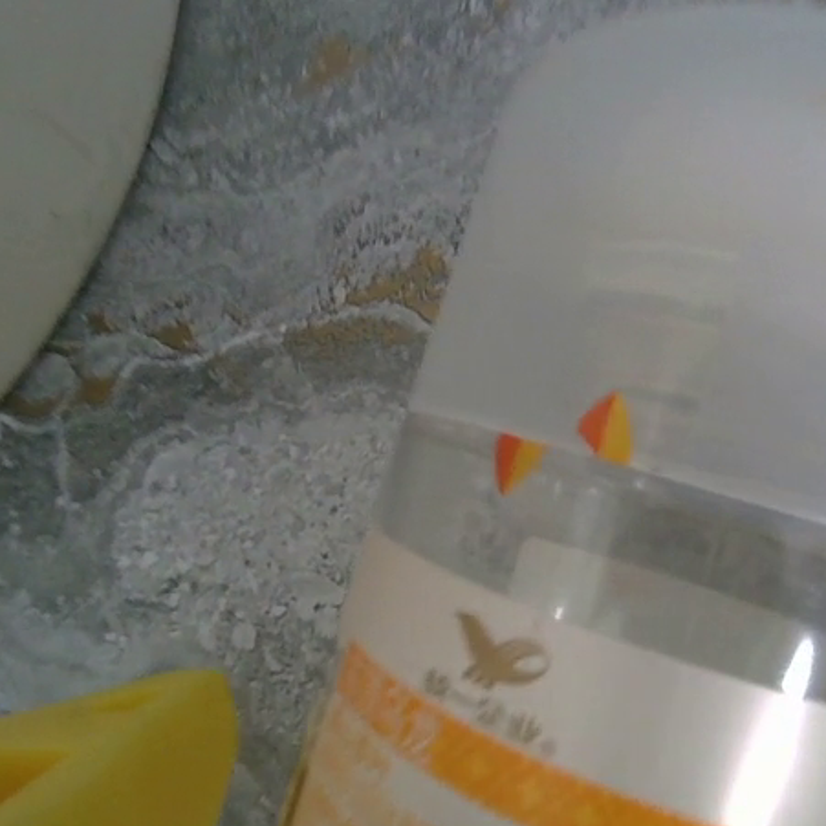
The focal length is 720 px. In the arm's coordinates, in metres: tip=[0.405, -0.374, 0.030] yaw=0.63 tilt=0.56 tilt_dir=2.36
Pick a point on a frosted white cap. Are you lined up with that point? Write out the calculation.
Frosted white cap: pixel (770, 275)
Spot straight below the gripper: (531, 711)
Offset right in the picture ~ 0.021 m
Offset up in the picture ~ 0.040 m
Picture right, in the arm's axes = (cos(yaw), sin(yaw)) = (cos(0.63), sin(0.63)) = (0.808, 0.589)
Picture up, in the arm's axes = (-sin(yaw), cos(yaw)) = (-0.589, 0.808)
Move = offset right * picture right + offset up * picture up = 0.021 * (0.808, 0.589) + 0.040 * (-0.589, 0.808) = (-0.007, 0.045) m
Target = tip + move = (0.405, -0.374) + (-0.007, 0.045) = (0.398, -0.329) m
Length of the move = sqrt((-0.007)**2 + 0.045**2) = 0.046 m
Lined up (within 0.02 m)? 0.046 >= 0.02, so no
